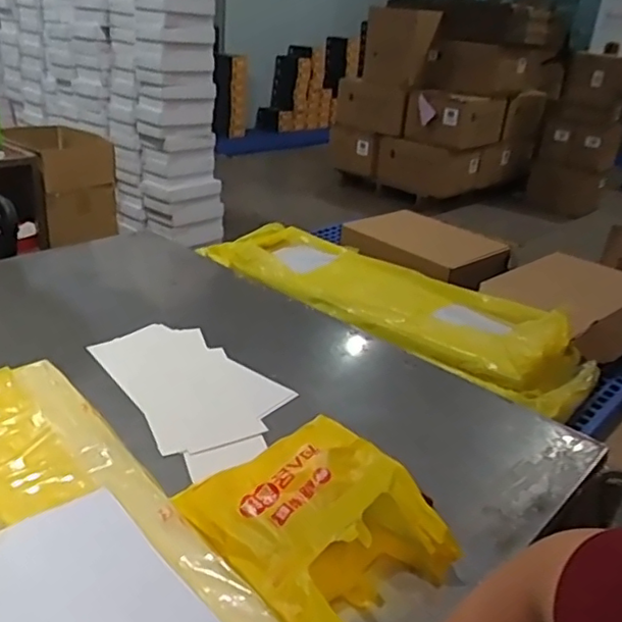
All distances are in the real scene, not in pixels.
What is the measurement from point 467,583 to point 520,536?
15.5 cm

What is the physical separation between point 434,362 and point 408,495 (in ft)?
1.604

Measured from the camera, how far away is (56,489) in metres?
0.692

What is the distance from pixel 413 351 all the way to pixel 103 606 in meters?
0.761

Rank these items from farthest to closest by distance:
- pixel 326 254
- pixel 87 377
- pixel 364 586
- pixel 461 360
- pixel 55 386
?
pixel 326 254
pixel 461 360
pixel 87 377
pixel 55 386
pixel 364 586

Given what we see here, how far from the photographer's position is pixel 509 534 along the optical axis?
2.598ft

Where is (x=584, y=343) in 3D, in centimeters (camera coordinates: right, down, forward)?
(54.6, 6.4, 123.5)

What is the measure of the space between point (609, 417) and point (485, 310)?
0.311 metres

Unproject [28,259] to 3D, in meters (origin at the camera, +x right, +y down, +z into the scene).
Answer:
(-0.623, -0.113, 1.366)

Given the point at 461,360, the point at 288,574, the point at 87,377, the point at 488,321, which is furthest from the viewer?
the point at 488,321

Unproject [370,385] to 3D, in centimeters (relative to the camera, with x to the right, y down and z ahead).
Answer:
(10.2, 12.9, 106.4)

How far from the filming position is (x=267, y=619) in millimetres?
546

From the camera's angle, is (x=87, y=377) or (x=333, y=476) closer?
(x=333, y=476)

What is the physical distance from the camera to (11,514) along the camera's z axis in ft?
2.148

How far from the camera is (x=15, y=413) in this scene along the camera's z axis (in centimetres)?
79.6

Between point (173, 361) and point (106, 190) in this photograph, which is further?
point (106, 190)

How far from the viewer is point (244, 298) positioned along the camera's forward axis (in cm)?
129.7

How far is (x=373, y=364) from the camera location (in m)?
1.108

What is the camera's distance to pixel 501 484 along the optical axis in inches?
33.67

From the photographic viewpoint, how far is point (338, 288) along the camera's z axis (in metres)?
1.387

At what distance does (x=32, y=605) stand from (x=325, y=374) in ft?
2.233

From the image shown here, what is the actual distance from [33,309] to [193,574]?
78.2 cm

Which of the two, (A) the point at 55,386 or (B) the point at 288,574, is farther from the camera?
(A) the point at 55,386
